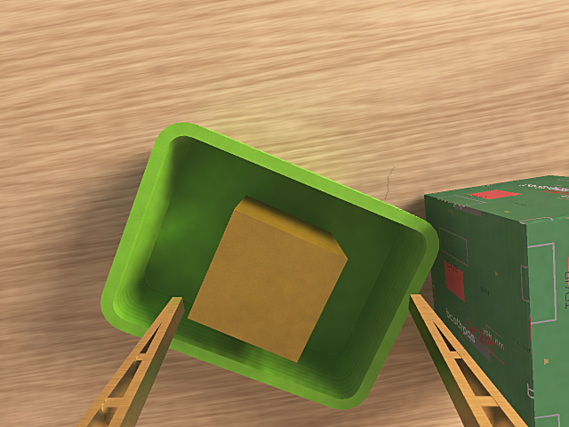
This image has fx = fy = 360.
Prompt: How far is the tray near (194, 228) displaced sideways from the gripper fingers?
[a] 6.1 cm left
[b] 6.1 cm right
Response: a

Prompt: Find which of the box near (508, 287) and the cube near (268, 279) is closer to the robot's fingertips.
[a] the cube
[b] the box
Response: a

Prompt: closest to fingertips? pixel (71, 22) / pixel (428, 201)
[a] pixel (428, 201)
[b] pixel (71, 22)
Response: a

